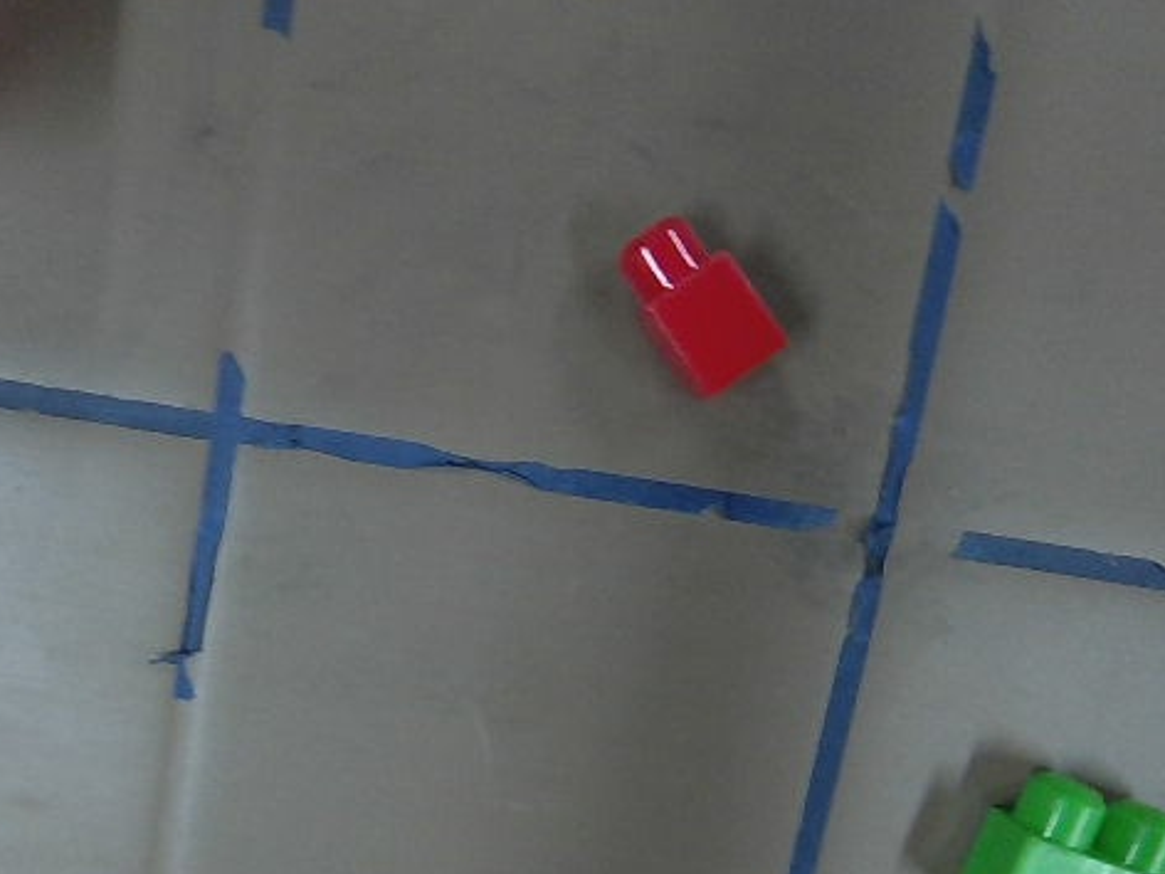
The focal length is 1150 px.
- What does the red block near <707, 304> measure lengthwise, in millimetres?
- 58 millimeters.
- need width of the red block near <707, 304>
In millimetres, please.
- 35 millimeters.
